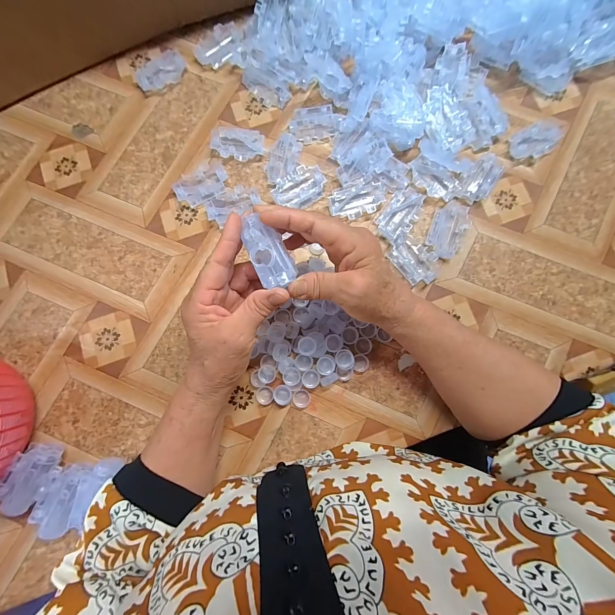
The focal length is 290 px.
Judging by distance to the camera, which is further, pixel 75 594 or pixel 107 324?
pixel 107 324

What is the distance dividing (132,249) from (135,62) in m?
0.267

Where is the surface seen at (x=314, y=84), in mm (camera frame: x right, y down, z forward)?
(10, -304, 397)

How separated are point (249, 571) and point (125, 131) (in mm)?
496

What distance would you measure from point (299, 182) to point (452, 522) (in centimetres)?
37.0

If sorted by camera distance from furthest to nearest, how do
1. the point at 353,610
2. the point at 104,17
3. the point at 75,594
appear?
the point at 104,17 > the point at 75,594 > the point at 353,610

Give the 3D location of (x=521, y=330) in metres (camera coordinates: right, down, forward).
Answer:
(0.257, 0.028, 0.351)

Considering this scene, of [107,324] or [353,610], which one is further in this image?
[107,324]

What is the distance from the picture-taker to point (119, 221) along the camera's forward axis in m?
0.373

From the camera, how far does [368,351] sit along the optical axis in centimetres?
34.7

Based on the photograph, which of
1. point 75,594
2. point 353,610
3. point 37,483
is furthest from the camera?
point 37,483

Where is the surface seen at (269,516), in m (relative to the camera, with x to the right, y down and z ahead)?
(-0.028, 0.155, 0.216)

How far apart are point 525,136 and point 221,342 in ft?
1.519

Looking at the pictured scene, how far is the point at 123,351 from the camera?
0.350 m

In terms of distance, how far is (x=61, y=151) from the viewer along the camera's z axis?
1.263ft

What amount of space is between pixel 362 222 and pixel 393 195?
52 mm

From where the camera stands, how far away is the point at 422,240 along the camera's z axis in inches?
14.50

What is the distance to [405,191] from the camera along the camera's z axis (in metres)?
0.367

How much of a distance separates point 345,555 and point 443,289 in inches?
11.39

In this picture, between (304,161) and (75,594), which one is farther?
(304,161)

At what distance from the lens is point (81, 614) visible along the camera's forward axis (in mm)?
216

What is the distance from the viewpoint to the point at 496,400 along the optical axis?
275mm

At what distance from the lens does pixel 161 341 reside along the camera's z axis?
35.1 centimetres
